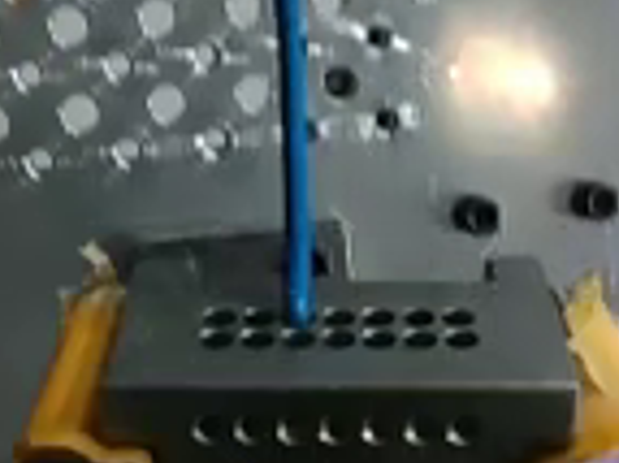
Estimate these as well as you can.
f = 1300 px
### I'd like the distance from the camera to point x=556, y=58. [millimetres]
306

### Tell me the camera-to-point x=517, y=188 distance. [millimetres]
309

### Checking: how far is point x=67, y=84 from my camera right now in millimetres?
289

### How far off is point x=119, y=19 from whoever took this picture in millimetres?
289

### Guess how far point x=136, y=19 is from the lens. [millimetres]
290

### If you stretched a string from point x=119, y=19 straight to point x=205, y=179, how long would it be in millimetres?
41

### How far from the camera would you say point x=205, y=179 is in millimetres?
297

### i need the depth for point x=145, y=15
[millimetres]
291

